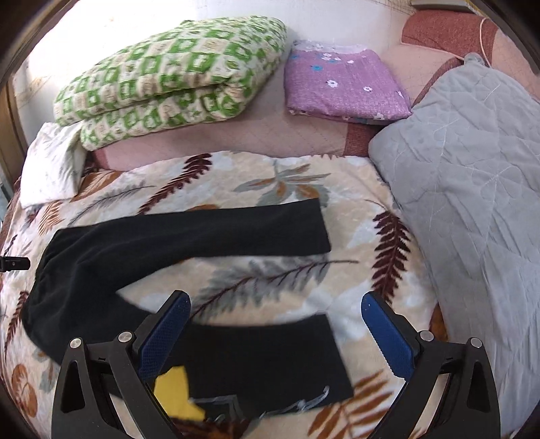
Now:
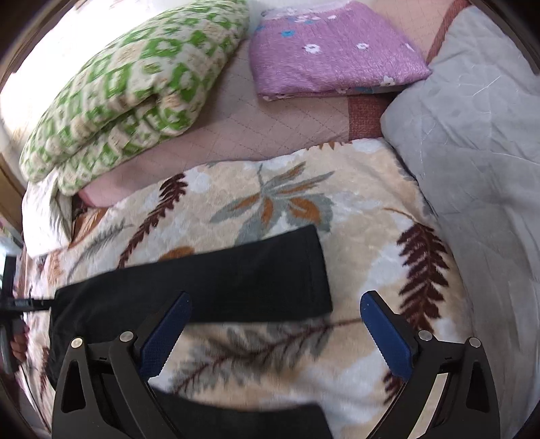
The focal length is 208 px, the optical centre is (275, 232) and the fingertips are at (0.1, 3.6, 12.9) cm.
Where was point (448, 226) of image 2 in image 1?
[409, 213]
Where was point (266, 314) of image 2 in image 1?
[280, 250]
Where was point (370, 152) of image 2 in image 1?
[357, 165]
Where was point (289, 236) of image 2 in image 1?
[301, 203]
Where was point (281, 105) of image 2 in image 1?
[301, 119]
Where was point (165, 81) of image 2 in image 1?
[239, 77]
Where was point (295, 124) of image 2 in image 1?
[306, 136]
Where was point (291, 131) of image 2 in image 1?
[302, 140]
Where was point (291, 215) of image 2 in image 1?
[299, 194]
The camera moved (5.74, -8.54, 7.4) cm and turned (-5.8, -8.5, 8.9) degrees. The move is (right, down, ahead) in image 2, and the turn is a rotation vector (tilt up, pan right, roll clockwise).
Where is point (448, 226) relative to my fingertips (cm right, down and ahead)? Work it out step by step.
In image 1: (409, 213)
Lens distortion: too large to triangulate
Depth by eye ≈ 16.4 cm
Right of the camera ≈ 18.4 cm
Down from the camera ≈ -0.6 cm
From the fingertips = (right, down, depth) - fingertips = (18.4, -0.6, 16.4) - (0.1, 3.6, 12.9) = (18.3, -4.2, 3.5) cm
Between the fingers? no
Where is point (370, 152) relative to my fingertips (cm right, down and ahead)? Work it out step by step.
In image 1: (357, 165)
Lens distortion: significant, but it mostly cancels in the depth
With the camera's turn undone = (357, 165) rotated by (5.8, 8.5, -8.9) degrees = (385, 119)
Disparity in y = 119 - 152 = -33 px
Pixels from centre = 119 - 232 = -113 px
Depth = (focal length * move down - pixels from centre * move ahead) / disparity = (208 * (-8.54) - (-113) * 7.4) / (-33) = (-1776.32 - (-836.2)) / (-33) = -940.12 / (-33) = 28.5 cm
Right of the camera ≈ 14.8 cm
Down from the camera ≈ -12.5 cm
From the fingertips = (right, down, depth) - fingertips = (14.8, -12.5, 28.5) - (0.1, 3.6, 12.9) = (14.7, -16.1, 15.6) cm
Between the fingers? no
